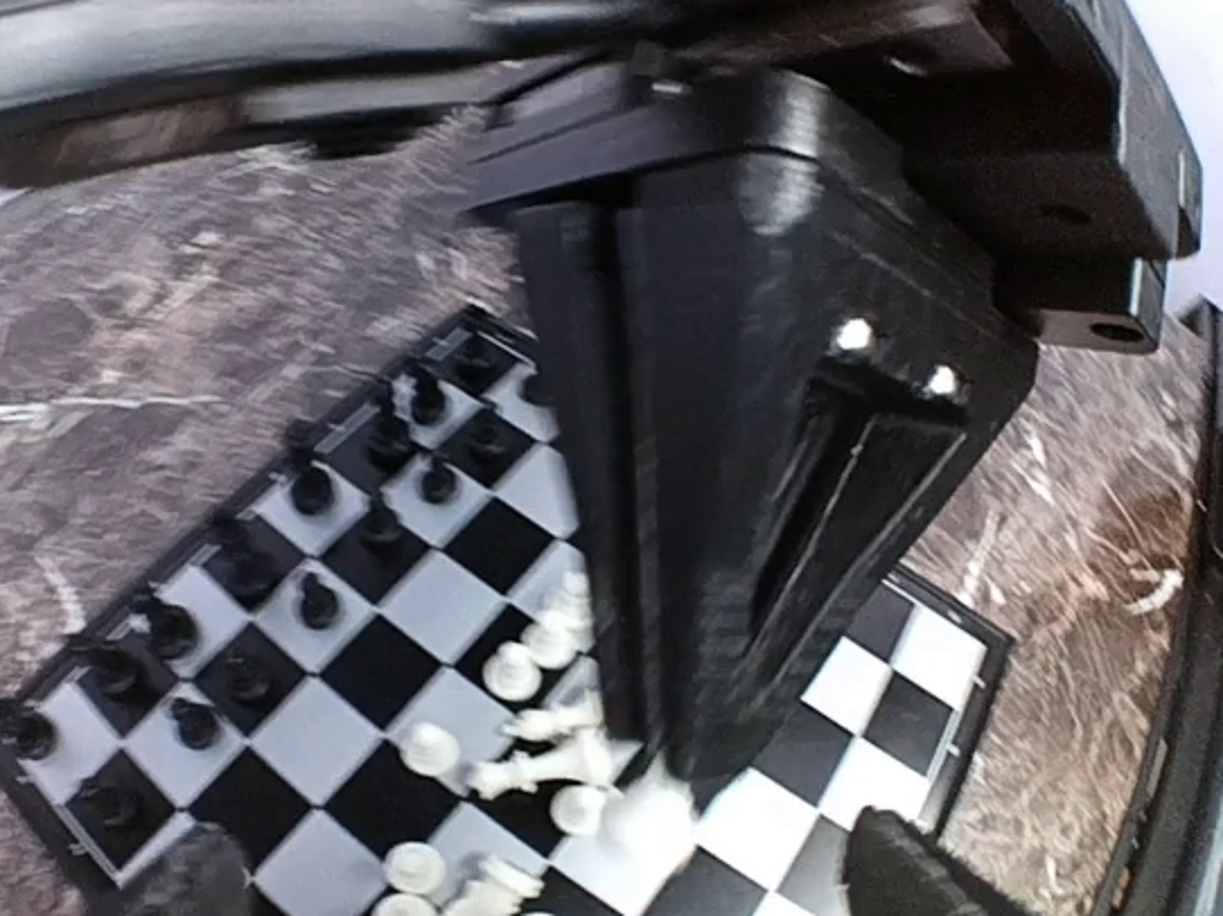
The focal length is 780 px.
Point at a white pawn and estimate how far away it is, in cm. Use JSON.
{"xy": [511, 673], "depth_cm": 24.1}
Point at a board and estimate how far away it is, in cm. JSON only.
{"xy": [305, 779], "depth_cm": 22.0}
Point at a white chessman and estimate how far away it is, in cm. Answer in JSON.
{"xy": [581, 761], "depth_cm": 21.7}
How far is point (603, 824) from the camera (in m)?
0.22
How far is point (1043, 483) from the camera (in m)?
0.33
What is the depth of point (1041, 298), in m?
0.08
